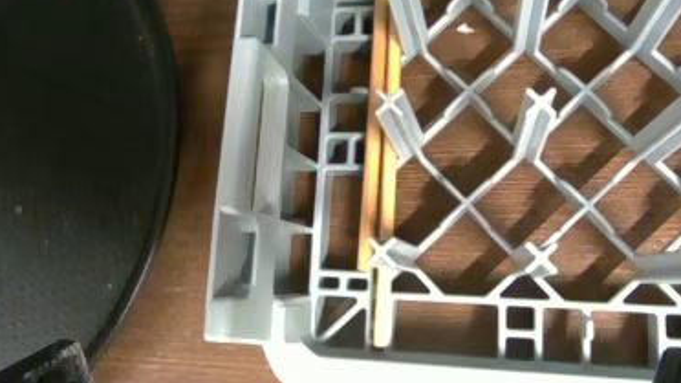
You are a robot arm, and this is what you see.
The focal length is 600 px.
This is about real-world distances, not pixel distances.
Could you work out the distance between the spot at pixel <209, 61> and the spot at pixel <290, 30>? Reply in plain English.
The real-world distance between the spot at pixel <209, 61> and the spot at pixel <290, 30> is approximately 3.9 inches.
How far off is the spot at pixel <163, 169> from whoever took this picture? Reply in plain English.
The estimated depth of the spot at pixel <163, 169> from the camera is 12.9 inches.
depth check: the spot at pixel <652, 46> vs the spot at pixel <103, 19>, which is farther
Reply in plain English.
Between the spot at pixel <103, 19> and the spot at pixel <652, 46>, the one that lies farther from the camera is the spot at pixel <103, 19>.
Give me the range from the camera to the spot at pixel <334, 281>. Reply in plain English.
Seen from the camera, the spot at pixel <334, 281> lies at a depth of 11.4 inches.
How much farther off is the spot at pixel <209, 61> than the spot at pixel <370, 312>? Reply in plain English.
Along the optical axis, the spot at pixel <209, 61> is offset behind the spot at pixel <370, 312> by 2.3 inches.
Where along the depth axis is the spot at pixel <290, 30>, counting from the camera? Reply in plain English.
The distance between the lens and the spot at pixel <290, 30> is 10.0 inches.
